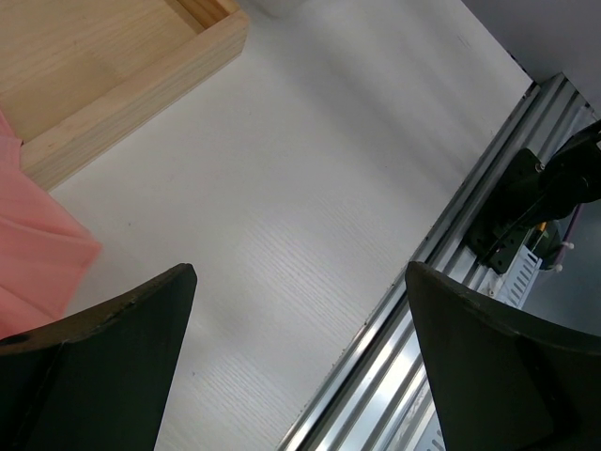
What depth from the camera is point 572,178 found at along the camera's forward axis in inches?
15.11

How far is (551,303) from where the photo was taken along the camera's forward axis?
1.602 feet

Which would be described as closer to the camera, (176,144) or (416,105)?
(176,144)

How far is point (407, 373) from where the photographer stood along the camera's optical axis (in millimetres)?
389

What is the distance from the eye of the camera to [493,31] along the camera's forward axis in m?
0.636

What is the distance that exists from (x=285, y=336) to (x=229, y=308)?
0.061 meters

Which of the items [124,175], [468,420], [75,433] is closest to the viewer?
[75,433]

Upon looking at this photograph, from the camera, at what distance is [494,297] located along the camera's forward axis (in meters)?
0.454

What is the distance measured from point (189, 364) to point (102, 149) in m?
0.205

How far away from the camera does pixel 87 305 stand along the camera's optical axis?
0.299 metres

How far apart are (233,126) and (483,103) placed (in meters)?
0.381

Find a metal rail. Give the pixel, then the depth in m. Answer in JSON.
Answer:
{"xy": [402, 349], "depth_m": 0.394}

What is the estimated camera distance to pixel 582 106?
62.5 cm

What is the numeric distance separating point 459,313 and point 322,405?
11.46 inches

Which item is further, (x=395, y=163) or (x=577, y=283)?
(x=577, y=283)

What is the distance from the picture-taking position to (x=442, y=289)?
0.111m

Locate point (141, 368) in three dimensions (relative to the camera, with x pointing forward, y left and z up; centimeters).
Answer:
(10.2, 4.6, -3.9)

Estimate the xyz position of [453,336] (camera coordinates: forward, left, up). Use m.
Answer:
(0.103, -0.042, -0.031)
